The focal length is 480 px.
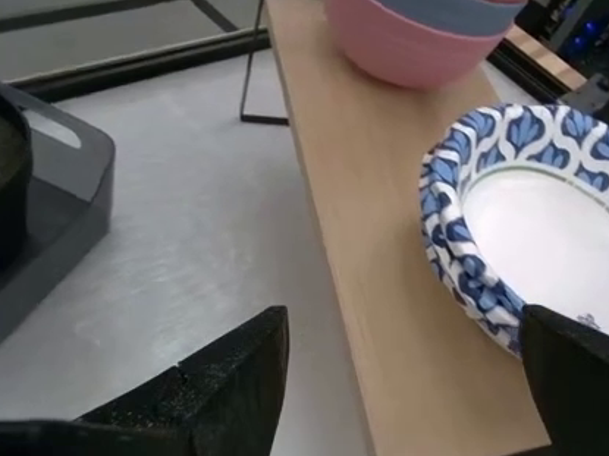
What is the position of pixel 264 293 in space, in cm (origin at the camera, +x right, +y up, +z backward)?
(-3.3, -5.7, -41.6)

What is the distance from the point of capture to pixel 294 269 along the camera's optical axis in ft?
1.438

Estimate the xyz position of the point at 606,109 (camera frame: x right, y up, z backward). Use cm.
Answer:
(46.1, 18.3, -67.8)

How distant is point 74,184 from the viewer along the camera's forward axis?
391 mm

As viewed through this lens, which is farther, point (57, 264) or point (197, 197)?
point (197, 197)

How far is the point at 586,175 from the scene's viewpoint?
0.943ft

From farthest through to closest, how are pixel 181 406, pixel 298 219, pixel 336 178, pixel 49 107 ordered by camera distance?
pixel 298 219 > pixel 49 107 > pixel 336 178 > pixel 181 406

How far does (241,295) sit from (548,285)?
0.813ft

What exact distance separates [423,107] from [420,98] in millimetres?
11

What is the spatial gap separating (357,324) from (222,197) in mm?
265

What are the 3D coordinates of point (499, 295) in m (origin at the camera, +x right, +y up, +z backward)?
(0.080, -0.028, -0.187)

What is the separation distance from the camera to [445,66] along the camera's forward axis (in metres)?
0.333

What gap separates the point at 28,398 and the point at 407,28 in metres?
0.348

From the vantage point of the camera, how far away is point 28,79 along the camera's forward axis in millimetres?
472

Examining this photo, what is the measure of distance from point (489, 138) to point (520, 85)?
553 mm

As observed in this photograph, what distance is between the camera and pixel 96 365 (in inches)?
13.79

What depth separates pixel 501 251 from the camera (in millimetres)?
255

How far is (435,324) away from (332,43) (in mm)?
263

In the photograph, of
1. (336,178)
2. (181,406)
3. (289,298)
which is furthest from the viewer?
(289,298)

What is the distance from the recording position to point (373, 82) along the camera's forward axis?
0.383m

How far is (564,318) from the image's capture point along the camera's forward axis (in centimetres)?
9.0

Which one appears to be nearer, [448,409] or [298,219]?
[448,409]

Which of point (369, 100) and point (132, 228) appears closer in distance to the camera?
point (369, 100)
